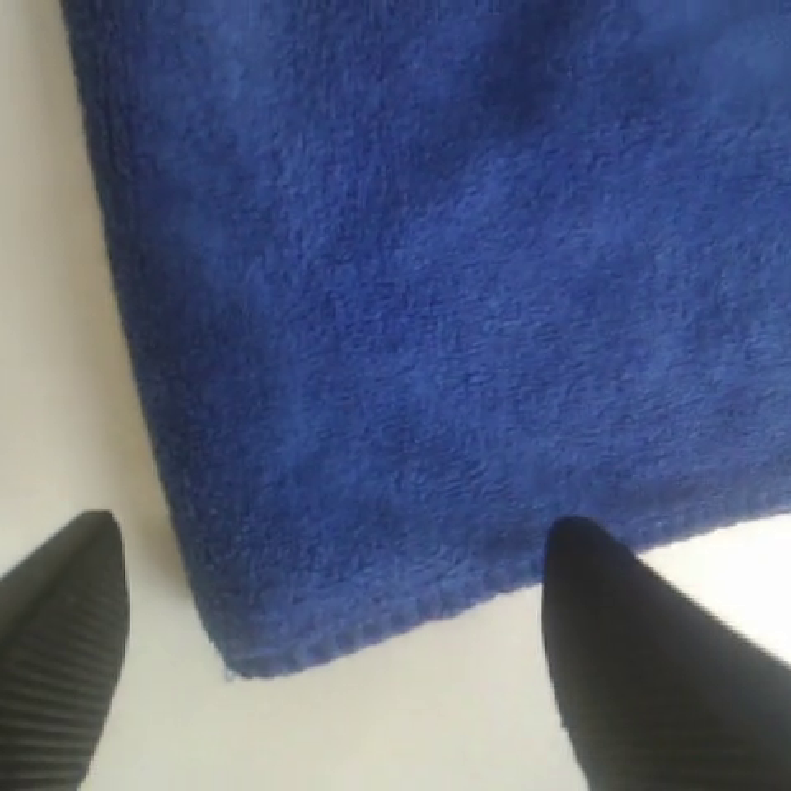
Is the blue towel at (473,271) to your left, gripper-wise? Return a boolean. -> false
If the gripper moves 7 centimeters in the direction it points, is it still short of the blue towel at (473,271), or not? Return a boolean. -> false
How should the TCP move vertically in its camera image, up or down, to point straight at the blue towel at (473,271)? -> Needs to go up.
